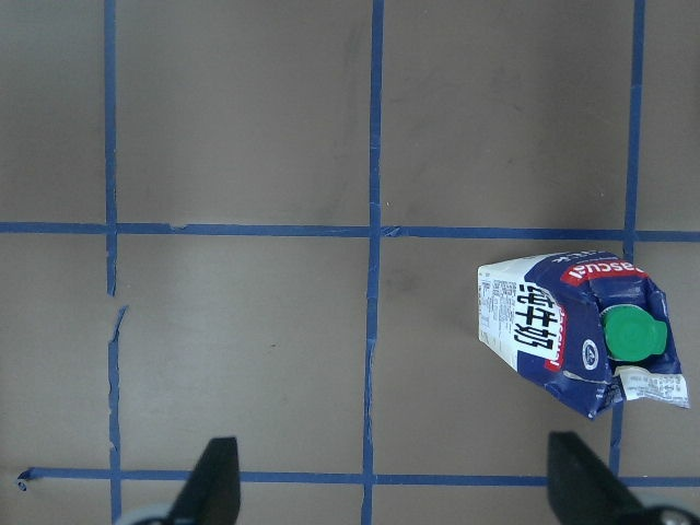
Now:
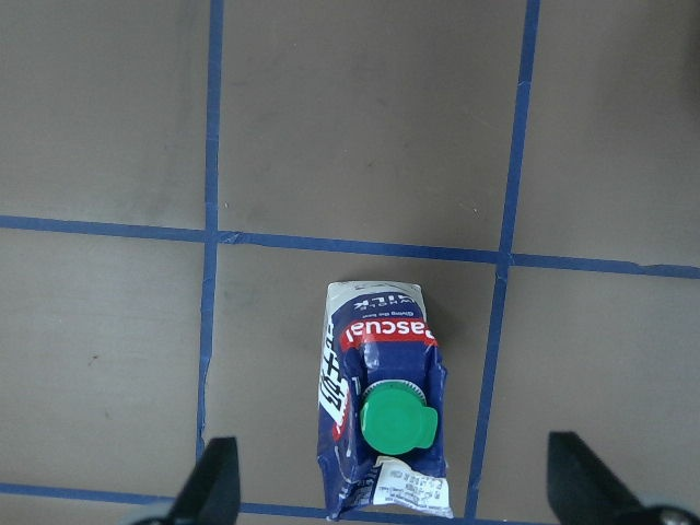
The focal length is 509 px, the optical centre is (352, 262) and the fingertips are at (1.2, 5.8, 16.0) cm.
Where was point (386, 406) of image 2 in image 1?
[625, 322]
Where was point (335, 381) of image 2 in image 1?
[539, 327]
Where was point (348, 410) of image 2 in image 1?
[572, 340]
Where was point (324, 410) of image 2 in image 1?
[527, 354]
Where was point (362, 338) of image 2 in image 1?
[587, 276]
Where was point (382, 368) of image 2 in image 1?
[610, 296]
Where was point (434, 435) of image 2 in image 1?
[666, 343]
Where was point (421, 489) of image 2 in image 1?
[662, 386]
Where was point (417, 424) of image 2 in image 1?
[652, 335]
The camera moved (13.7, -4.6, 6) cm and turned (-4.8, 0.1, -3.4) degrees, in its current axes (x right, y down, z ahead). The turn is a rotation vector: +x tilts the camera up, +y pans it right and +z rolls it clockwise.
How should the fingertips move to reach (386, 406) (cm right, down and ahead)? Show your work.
Match in image 1: (625, 322)
Lens distortion: small
Without the rotation = (625, 322) rotated by (4.8, -0.1, 3.4) degrees = (619, 295)
Disparity in x = 619 − 386 = 233 px
Pixels from centre = 619 − 352 = 267 px
Depth = (focal length × move right − pixels from centre × move ahead) ÷ disparity = (509 × 13.7 − 267 × 6) ÷ 233 = (6973.3 − 1602) ÷ 233 = 5371.3 ÷ 233 = 23.1 cm
Right of the camera = (x − centre x) × depth ÷ focal length = (386 − 352) × 23.1 ÷ 509 = 1.5 cm
Down from the camera = (y − centre y) × depth ÷ focal length = (406 − 262) × 23.1 ÷ 509 = 6.5 cm
Offset = (right, down, depth) − fingertips = (1.5, 6.5, 23.1) − (1.2, 5.8, 16.0) = (0.3, 0.7, 7.1) cm
Between the fingers? no
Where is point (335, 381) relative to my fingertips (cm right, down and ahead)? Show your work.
Match in image 1: (539, 327)
Lens distortion: small
Without the rotation = (539, 327) rotated by (4.8, -0.1, 3.4) degrees = (534, 295)
Disparity in x = 534 − 335 = 199 px
Pixels from centre = 534 − 352 = 182 px
Depth = (focal length × move right − pixels from centre × move ahead) ÷ disparity = (509 × 13.7 − 182 × 6) ÷ 199 = (6973.3 − 1092) ÷ 199 = 5881.3 ÷ 199 = 29.6 cm
Right of the camera = (x − centre x) × depth ÷ focal length = (335 − 352) × 29.6 ÷ 509 = -1.0 cm
Down from the camera = (y − centre y) × depth ÷ focal length = (381 − 262) × 29.6 ÷ 509 = 6.9 cm
Offset = (right, down, depth) − fingertips = (-1.0, 6.9, 29.6) − (1.2, 5.8, 16.0) = (-2.2, 1.1, 13.6) cm
Between the fingers? no
